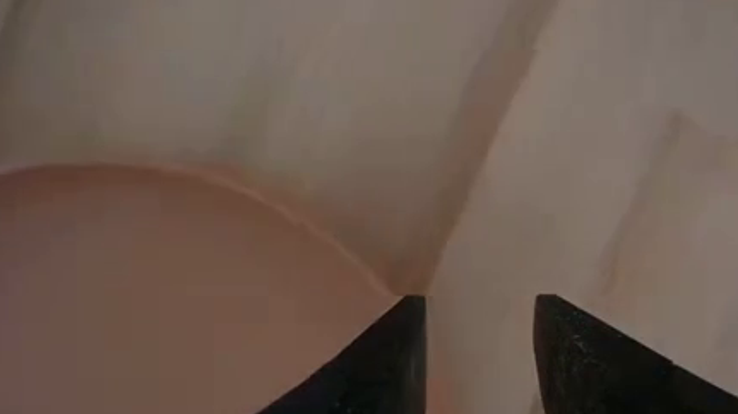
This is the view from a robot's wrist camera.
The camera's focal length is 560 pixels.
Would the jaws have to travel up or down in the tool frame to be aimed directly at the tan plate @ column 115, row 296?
Down
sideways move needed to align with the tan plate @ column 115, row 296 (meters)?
Left 0.108 meters
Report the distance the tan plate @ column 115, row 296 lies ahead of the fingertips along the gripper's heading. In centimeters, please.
5.3 centimeters
